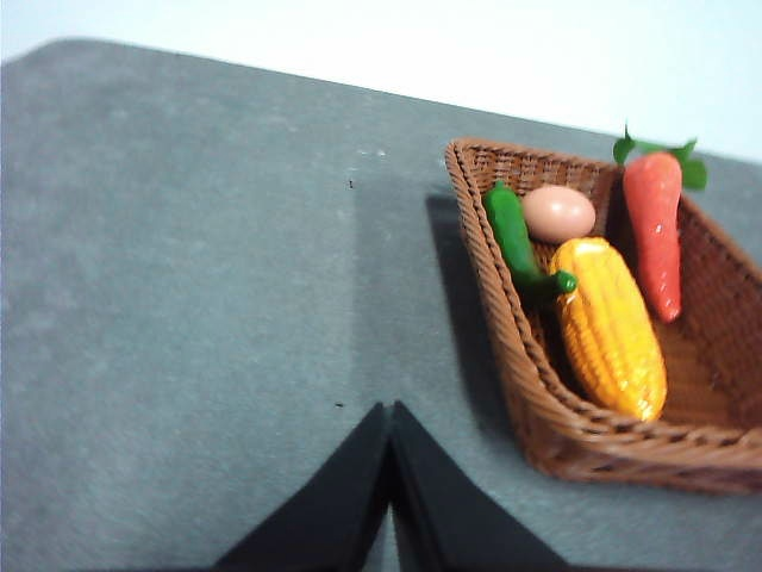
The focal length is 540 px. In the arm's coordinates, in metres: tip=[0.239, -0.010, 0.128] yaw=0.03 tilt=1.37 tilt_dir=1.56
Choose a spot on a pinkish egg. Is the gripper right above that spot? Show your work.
Pinkish egg: pixel (560, 215)
Spot straight below the gripper: below the image
Error right in the image: about 0.145 m
Error up in the image: about 0.294 m
Image right, in the arm's axes = (cos(yaw), sin(yaw)) = (cos(0.03), sin(0.03)) = (1.000, 0.030)
Image up, in the arm's axes = (-sin(yaw), cos(yaw)) = (-0.030, 1.000)
Move = error right * image right + error up * image up = 0.145 * (1.000, 0.030) + 0.294 * (-0.030, 1.000) = (0.136, 0.298) m
Target = tip + move = (0.239, -0.010) + (0.136, 0.298) = (0.375, 0.288) m
Distance to move = sqrt(0.136^2 + 0.298^2) = 0.328 m
Lined up (within 0.02 m)? 0.328 >= 0.02, so no
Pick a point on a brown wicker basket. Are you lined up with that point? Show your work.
Brown wicker basket: pixel (560, 429)
Spot straight below the gripper: below the image
Error right in the image: about 0.078 m
Error up in the image: about 0.062 m
Image right, in the arm's axes = (cos(yaw), sin(yaw)) = (cos(0.03), sin(0.03)) = (1.000, 0.030)
Image up, in the arm's axes = (-sin(yaw), cos(yaw)) = (-0.030, 1.000)
Move = error right * image right + error up * image up = 0.078 * (1.000, 0.030) + 0.062 * (-0.030, 1.000) = (0.076, 0.064) m
Target = tip + move = (0.239, -0.010) + (0.076, 0.064) = (0.315, 0.054) m
Distance to move = sqrt(0.076^2 + 0.064^2) = 0.099 m
Lined up (within 0.02 m)? 0.099 >= 0.02, so no
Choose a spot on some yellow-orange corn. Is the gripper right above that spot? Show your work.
Yellow-orange corn: pixel (610, 325)
Spot straight below the gripper: below the image
Error right in the image: about 0.125 m
Error up in the image: about 0.138 m
Image right, in the arm's axes = (cos(yaw), sin(yaw)) = (cos(0.03), sin(0.03)) = (1.000, 0.030)
Image up, in the arm's axes = (-sin(yaw), cos(yaw)) = (-0.030, 1.000)
Move = error right * image right + error up * image up = 0.125 * (1.000, 0.030) + 0.138 * (-0.030, 1.000) = (0.121, 0.142) m
Target = tip + move = (0.239, -0.010) + (0.121, 0.142) = (0.360, 0.132) m
Distance to move = sqrt(0.121^2 + 0.142^2) = 0.187 m
Lined up (within 0.02 m)? 0.187 >= 0.02, so no
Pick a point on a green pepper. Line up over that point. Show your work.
Green pepper: pixel (513, 236)
Spot straight below the gripper: below the image
Error right in the image: about 0.098 m
Error up in the image: about 0.245 m
Image right, in the arm's axes = (cos(yaw), sin(yaw)) = (cos(0.03), sin(0.03)) = (1.000, 0.030)
Image up, in the arm's axes = (-sin(yaw), cos(yaw)) = (-0.030, 1.000)
Move = error right * image right + error up * image up = 0.098 * (1.000, 0.030) + 0.245 * (-0.030, 1.000) = (0.091, 0.248) m
Target = tip + move = (0.239, -0.010) + (0.091, 0.248) = (0.330, 0.238) m
Distance to move = sqrt(0.091^2 + 0.248^2) = 0.264 m
Already lined up (within 0.02 m)? 0.264 >= 0.02, so no
